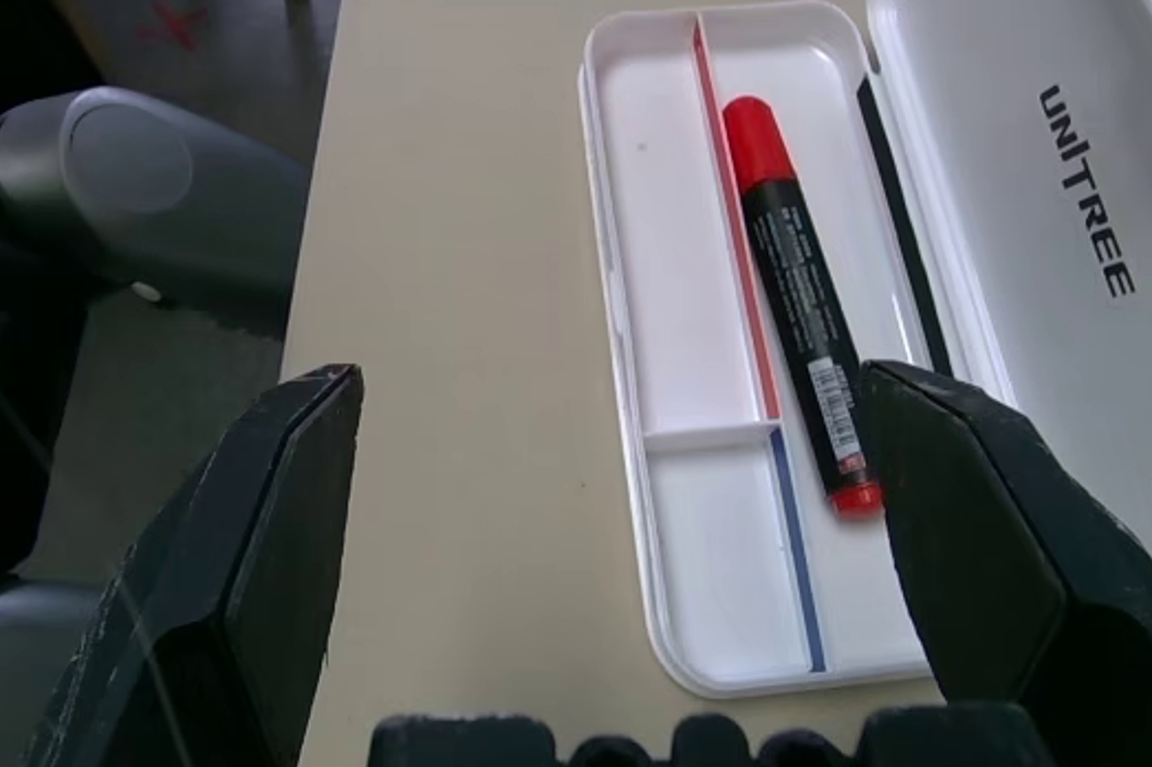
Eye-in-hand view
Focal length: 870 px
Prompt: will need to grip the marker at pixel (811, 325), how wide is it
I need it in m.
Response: 0.017 m

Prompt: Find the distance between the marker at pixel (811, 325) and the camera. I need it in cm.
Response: 22.7 cm

